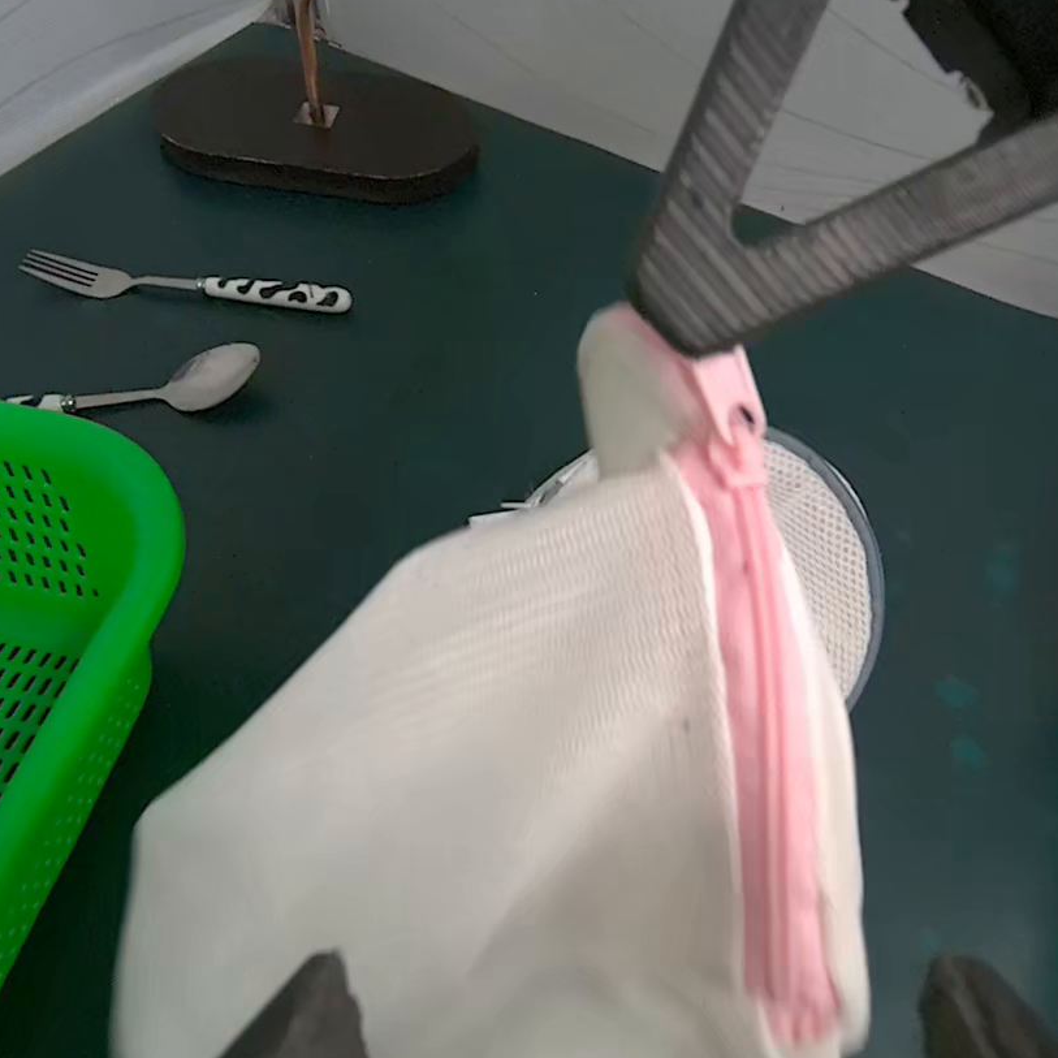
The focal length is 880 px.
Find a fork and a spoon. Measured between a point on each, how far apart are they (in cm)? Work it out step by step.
Fork: at (74, 275), depth ≈ 51.0 cm
Spoon: at (221, 367), depth ≈ 46.5 cm
Difference in the image plane ≈ 12.2 cm
Depth difference = 51.0 − 46.5 = 4.5 cm
Distance = √(difference in the image plane² + depth difference²) = √(12.2² + 4.5²) = 13.0 cm
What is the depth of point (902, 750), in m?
0.401
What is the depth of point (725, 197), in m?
0.112
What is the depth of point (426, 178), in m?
0.587
